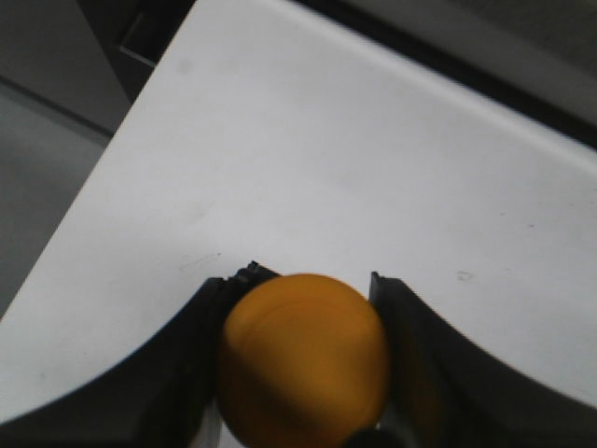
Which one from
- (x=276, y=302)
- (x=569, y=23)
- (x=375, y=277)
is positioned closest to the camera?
(x=276, y=302)

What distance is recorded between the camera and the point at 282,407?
0.094 meters

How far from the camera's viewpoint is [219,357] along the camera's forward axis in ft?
0.332

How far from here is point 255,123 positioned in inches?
11.33

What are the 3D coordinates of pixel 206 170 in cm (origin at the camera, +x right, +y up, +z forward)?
(-5.6, 2.0, 27.8)

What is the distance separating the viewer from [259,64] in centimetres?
29.7

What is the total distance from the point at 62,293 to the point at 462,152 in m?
0.254

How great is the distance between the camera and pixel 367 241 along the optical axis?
27.9cm

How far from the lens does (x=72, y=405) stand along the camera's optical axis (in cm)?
6.6

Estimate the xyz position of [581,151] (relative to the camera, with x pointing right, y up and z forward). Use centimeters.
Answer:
(18.8, 3.4, 30.7)

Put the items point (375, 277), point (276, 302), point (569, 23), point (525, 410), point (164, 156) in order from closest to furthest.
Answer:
1. point (525, 410)
2. point (276, 302)
3. point (375, 277)
4. point (569, 23)
5. point (164, 156)

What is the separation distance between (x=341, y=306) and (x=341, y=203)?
0.182 meters

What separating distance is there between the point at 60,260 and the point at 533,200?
28.8cm

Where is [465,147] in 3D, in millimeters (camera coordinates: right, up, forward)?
(108, 36, 299)

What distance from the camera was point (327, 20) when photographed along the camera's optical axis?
309mm

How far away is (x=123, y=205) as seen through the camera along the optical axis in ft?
0.878

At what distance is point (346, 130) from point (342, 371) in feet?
0.704

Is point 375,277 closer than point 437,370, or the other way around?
point 437,370

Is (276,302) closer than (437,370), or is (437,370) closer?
(437,370)

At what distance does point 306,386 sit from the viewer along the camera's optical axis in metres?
0.095

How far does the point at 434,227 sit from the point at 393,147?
0.185ft

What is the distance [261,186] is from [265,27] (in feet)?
0.354

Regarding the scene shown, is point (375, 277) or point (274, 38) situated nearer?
point (375, 277)
